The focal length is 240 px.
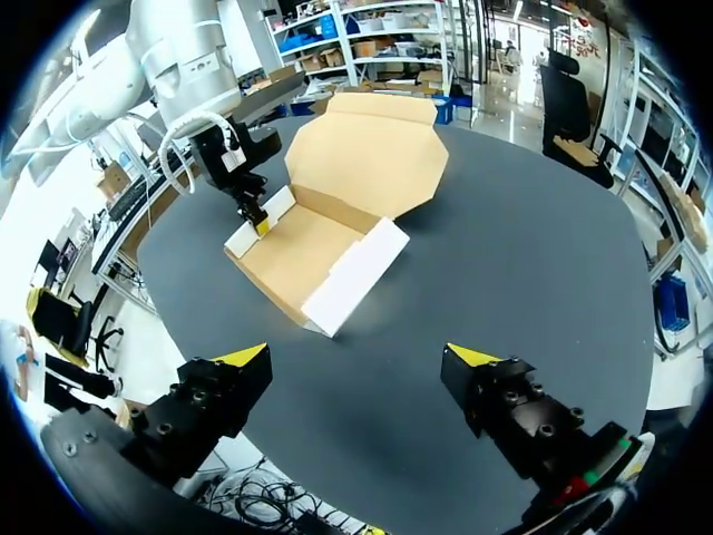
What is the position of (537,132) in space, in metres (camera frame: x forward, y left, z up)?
(1.794, -2.080, 1.589)

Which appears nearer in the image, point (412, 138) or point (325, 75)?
point (412, 138)

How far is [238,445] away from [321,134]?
44.4cm

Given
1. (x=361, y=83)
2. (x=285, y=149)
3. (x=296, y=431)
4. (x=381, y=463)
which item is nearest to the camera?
(x=381, y=463)

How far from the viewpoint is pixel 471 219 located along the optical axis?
0.298m

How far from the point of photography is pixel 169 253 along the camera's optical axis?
399mm

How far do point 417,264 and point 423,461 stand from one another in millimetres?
217

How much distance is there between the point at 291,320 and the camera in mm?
262

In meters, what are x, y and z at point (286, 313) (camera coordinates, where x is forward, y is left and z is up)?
(0.265, 0.085, -0.053)

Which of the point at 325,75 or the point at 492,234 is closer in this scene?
the point at 492,234

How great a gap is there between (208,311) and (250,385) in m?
0.272

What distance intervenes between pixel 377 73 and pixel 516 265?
11.361ft

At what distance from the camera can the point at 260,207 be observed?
31.3 centimetres

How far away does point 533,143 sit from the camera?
1.648 meters

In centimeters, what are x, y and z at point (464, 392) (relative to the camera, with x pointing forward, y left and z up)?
(8.4, -4.5, -5.3)

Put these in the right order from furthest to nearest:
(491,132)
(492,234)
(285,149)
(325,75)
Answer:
(325,75) → (491,132) → (285,149) → (492,234)

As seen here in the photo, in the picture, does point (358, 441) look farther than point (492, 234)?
No

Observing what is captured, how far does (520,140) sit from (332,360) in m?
2.585

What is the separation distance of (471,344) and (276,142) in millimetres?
334

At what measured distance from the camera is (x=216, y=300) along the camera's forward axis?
299 mm

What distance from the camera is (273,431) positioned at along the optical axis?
0.625ft

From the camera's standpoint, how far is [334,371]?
0.724 feet

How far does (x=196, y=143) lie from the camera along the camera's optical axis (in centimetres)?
19.7
